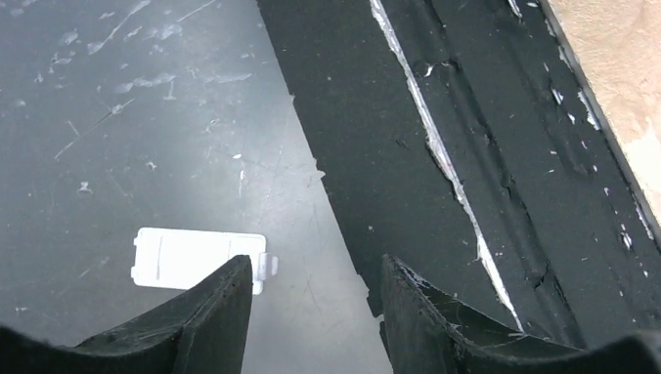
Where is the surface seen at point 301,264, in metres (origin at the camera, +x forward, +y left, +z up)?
(0.170, 0.012, -0.031)

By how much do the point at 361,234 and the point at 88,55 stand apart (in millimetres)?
148

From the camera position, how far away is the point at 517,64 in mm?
172

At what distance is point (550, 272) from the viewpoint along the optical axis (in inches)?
6.36

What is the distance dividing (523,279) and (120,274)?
0.535 ft

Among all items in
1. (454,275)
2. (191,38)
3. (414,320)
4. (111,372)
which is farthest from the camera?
(191,38)

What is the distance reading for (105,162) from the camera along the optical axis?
0.603ft

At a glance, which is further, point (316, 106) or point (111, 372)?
point (316, 106)

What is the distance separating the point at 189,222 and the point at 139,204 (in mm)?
24

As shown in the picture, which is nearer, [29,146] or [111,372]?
[111,372]

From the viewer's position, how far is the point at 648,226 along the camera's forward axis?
161 millimetres

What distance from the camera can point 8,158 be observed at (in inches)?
7.43

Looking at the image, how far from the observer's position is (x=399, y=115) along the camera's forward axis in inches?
6.80

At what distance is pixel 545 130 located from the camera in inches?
6.61

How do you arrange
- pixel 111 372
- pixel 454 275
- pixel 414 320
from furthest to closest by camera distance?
pixel 454 275
pixel 414 320
pixel 111 372

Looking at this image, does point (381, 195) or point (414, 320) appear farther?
point (381, 195)

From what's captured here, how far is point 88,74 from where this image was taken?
190 millimetres

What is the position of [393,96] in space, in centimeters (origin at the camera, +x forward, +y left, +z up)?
(17.4, -2.6, 3.7)

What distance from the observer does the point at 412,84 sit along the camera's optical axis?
0.173 m

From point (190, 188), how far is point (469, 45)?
0.130 meters

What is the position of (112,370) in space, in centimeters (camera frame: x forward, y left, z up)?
(4.6, 2.4, -2.1)

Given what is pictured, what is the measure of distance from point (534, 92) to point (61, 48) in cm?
20.8
